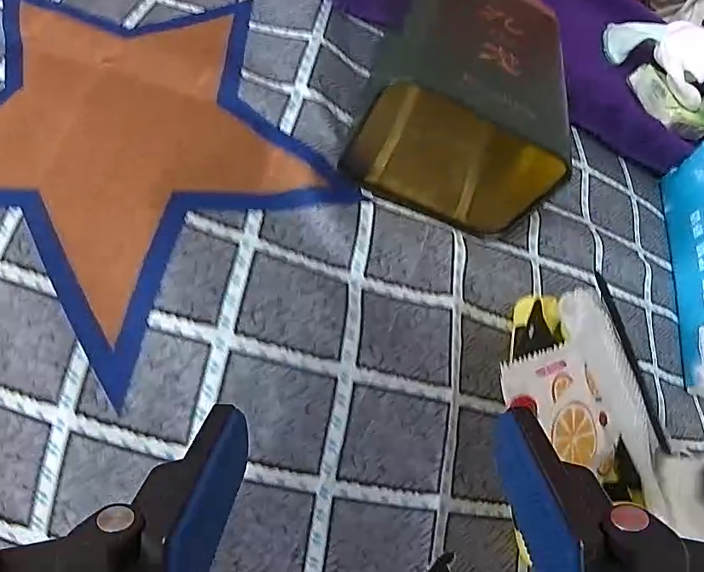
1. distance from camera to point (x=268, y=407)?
16.3 cm
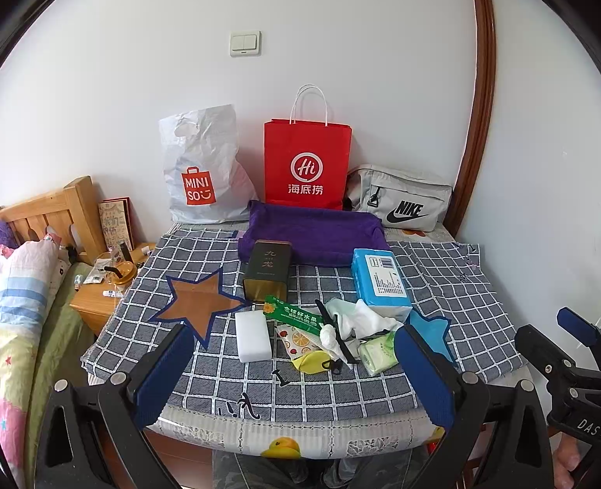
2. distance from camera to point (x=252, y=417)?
25.7 cm
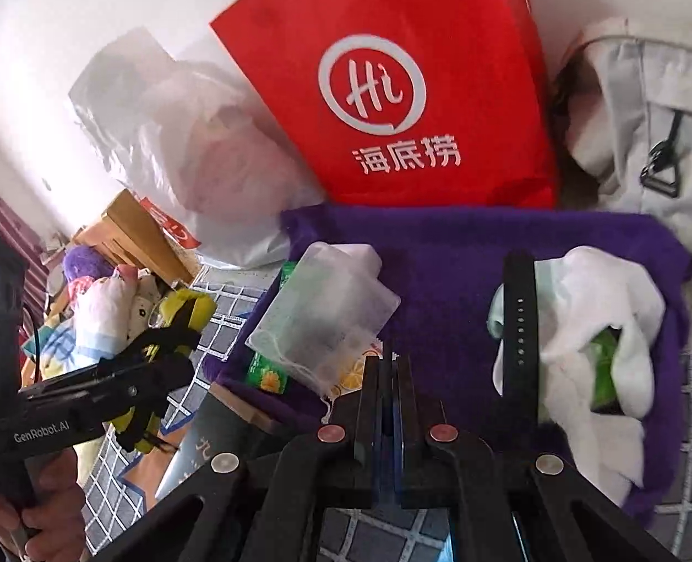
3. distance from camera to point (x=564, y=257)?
17.5 cm
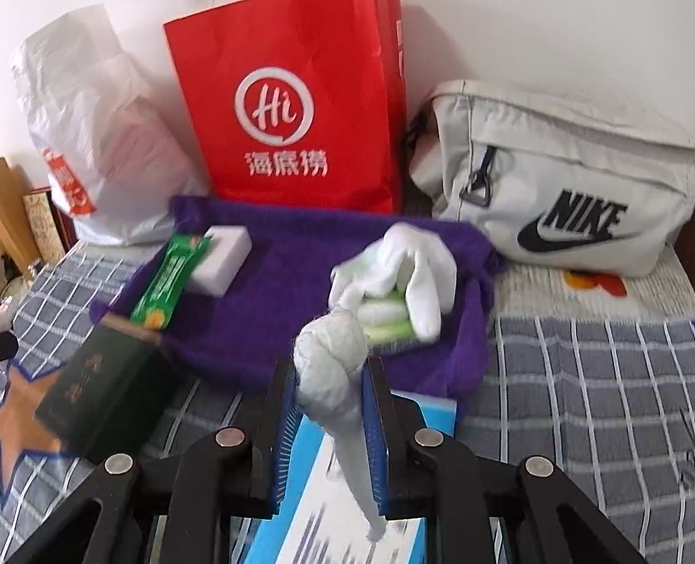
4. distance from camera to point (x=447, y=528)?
4.9 cm
